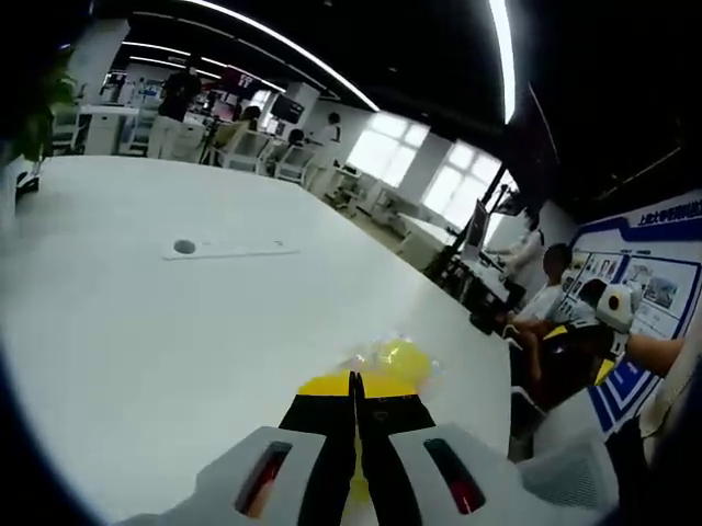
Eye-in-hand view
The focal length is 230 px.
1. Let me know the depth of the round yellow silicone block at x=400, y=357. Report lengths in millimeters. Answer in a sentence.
In camera coordinates, the round yellow silicone block at x=400, y=357 has a depth of 288 mm.
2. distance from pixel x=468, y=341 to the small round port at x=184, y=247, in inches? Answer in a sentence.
From pixel x=468, y=341 to the small round port at x=184, y=247 it is 25.1 in.
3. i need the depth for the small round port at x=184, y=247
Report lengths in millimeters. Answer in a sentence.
The range from the camera to the small round port at x=184, y=247 is 303 mm.
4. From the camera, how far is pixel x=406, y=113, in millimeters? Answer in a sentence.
The estimated depth of pixel x=406, y=113 from the camera is 4640 mm.
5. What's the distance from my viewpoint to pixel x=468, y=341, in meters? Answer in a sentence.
Pixel x=468, y=341 has a depth from the camera of 0.510 m.
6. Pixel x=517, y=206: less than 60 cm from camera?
No
